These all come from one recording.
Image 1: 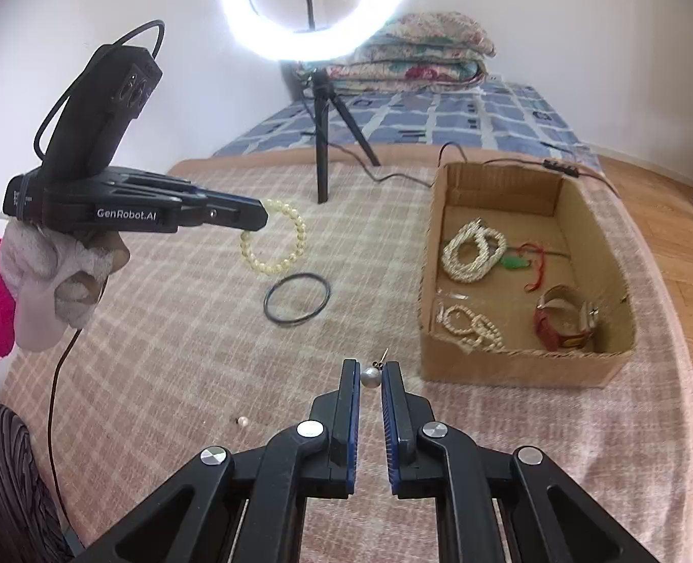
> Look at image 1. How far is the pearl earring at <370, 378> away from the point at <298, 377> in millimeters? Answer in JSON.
{"estimate_mm": 149}
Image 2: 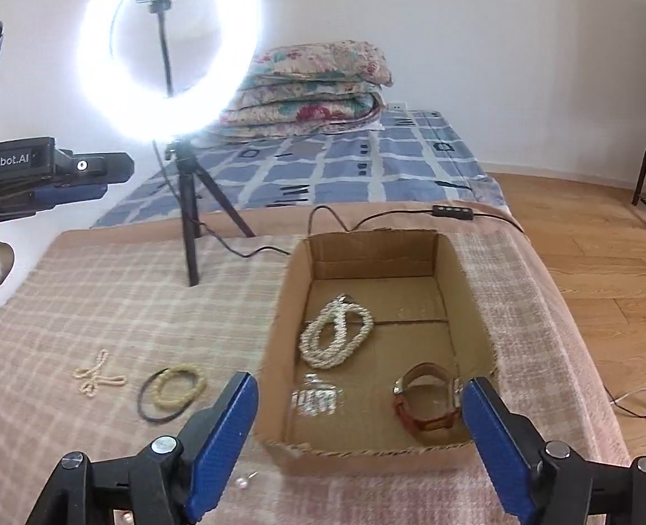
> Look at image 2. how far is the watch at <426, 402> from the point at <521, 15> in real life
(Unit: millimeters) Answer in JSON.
{"estimate_mm": 1682}
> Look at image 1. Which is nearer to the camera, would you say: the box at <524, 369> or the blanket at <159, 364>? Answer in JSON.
{"estimate": "box"}
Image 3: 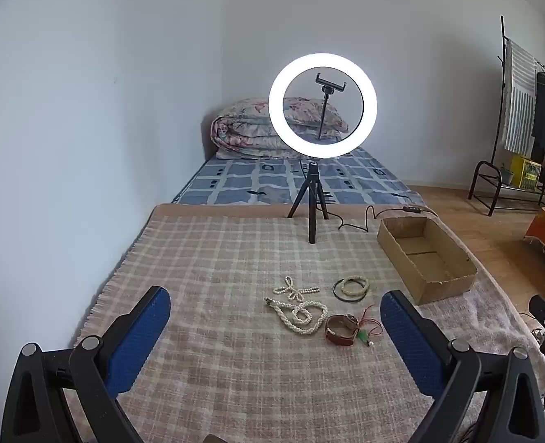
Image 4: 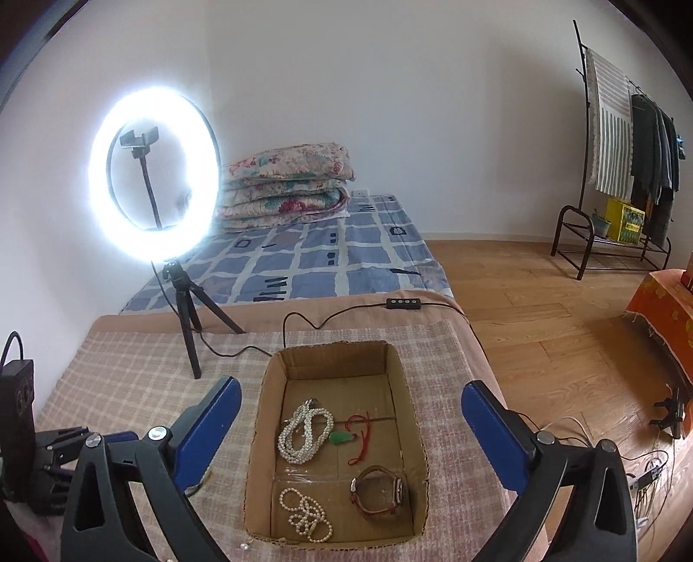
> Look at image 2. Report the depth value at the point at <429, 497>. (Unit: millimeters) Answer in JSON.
{"estimate_mm": 202}
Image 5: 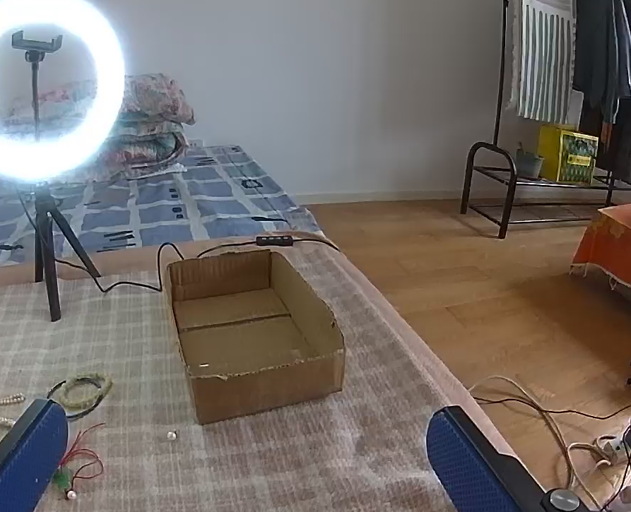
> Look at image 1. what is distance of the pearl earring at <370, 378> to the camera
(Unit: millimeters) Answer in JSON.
{"estimate_mm": 117}
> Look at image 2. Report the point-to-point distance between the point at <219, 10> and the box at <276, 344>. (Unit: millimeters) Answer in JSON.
{"estimate_mm": 357}
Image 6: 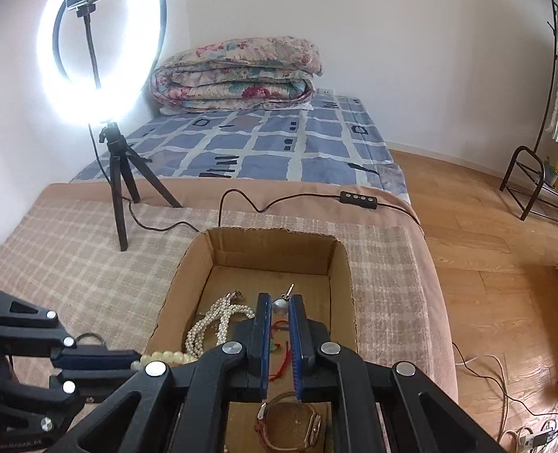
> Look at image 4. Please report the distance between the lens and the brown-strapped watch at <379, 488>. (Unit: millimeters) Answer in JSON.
{"estimate_mm": 241}
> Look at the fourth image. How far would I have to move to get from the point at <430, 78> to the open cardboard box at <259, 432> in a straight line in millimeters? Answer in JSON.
{"estimate_mm": 1677}
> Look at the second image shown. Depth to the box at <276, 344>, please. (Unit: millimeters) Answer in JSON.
{"estimate_mm": 280}
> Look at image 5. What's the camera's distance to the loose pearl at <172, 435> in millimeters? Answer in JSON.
{"estimate_mm": 383}
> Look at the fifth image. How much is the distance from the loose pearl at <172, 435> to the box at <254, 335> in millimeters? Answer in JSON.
{"estimate_mm": 188}
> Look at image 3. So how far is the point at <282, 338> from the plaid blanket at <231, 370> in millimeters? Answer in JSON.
{"estimate_mm": 103}
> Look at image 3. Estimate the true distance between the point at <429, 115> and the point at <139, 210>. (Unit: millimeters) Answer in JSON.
{"estimate_mm": 2079}
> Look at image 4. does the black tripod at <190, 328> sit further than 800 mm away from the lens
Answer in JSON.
{"estimate": false}
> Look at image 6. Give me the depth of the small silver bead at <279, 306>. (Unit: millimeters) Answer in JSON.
{"estimate_mm": 118}
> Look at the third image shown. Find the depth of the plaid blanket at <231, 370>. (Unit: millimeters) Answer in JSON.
{"estimate_mm": 341}
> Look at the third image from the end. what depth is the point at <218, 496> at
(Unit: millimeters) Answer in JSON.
{"estimate_mm": 233}
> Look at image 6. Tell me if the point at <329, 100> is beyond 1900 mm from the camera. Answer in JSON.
{"estimate": false}
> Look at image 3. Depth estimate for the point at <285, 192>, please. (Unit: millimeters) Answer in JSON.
{"estimate_mm": 949}
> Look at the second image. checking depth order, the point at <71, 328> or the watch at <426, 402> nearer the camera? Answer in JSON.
{"estimate": "watch at <426, 402>"}
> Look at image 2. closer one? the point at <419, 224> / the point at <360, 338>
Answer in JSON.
{"estimate": "point at <360, 338>"}
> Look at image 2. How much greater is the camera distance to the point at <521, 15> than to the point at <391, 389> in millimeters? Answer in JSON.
{"estimate_mm": 783}
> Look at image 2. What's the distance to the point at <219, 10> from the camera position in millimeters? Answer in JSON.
{"estimate_mm": 296}
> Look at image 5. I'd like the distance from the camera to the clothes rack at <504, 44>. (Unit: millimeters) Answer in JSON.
{"estimate_mm": 1688}
